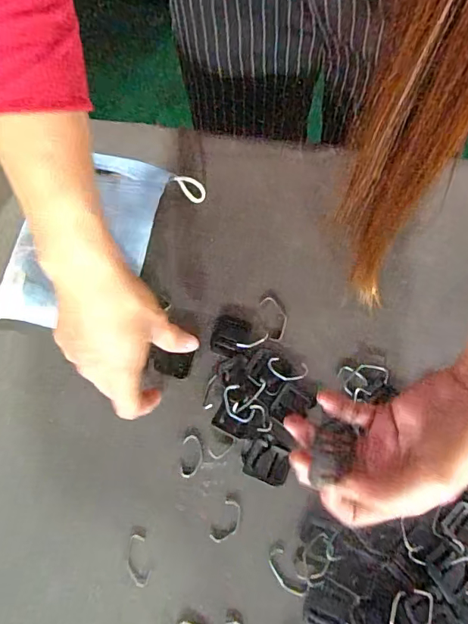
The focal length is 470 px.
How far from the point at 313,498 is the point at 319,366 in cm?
10.3

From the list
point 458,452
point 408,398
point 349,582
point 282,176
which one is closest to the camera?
point 458,452

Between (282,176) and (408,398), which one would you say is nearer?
(408,398)

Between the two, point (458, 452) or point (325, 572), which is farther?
point (325, 572)

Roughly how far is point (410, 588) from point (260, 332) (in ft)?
0.72

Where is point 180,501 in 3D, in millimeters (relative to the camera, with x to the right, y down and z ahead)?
(-42, 150, 368)

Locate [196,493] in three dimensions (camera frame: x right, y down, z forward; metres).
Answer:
(-0.030, 0.144, 0.369)

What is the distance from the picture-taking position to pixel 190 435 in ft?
1.24

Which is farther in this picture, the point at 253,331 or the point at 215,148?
the point at 215,148

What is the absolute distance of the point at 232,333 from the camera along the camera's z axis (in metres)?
0.40

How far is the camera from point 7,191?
1.444ft

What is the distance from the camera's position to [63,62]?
0.26 meters

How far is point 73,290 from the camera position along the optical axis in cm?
30.4

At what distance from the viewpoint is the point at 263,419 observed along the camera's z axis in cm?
37.6

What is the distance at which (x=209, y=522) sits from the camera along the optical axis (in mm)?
363

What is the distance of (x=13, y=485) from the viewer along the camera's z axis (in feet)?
1.28

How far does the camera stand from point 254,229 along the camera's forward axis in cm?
43.3

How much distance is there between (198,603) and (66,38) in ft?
1.28

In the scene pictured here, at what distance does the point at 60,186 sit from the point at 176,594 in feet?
0.99

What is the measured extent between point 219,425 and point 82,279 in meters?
0.16

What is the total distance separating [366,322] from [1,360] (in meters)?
0.32

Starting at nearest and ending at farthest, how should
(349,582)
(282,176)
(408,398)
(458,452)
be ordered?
(458,452)
(408,398)
(349,582)
(282,176)

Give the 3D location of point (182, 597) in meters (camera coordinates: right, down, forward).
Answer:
(-0.038, 0.215, 0.351)
